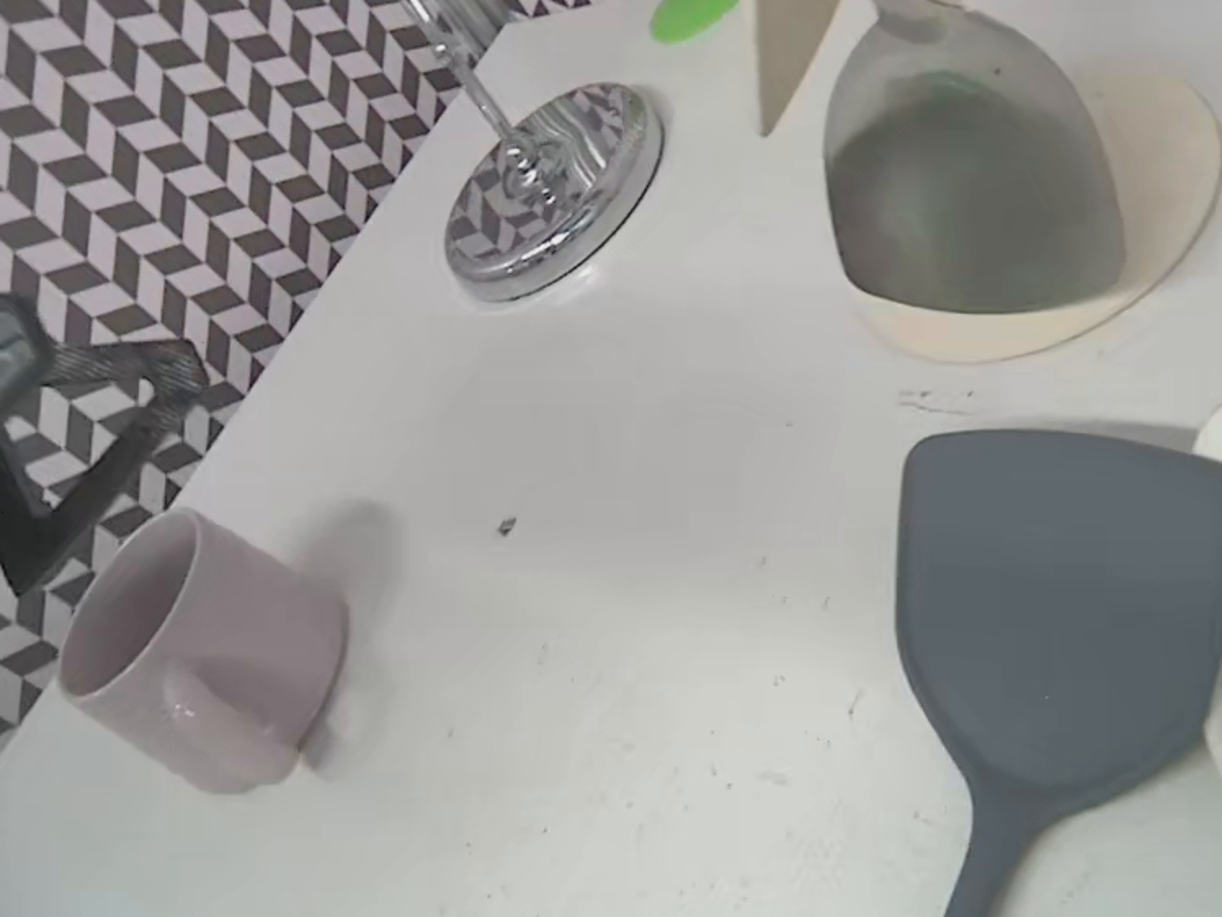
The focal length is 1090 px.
Locate a mug with one point. (211,646)
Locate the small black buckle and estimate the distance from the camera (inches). This photo doesn't show any small black buckle.
Any dark spatula in view? Return a boolean. true
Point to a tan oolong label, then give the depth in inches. The camera can't see the tan oolong label from here.
